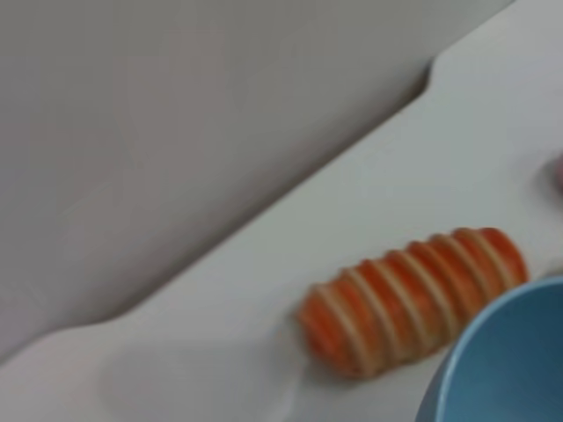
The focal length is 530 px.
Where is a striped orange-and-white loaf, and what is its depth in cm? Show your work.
Location: (398, 307)
Edges: (307, 342), (522, 260)
Size in the image = √((522 - 307)² + (342 - 260)²) = 230 px
Real size ≈ 13.7 cm
Distance = focal length × real size / size in the image = 530 × 13.7 / 230 = 31.6 cm
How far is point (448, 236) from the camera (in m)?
0.329
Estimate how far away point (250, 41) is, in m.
0.308
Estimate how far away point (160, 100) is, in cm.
28.7
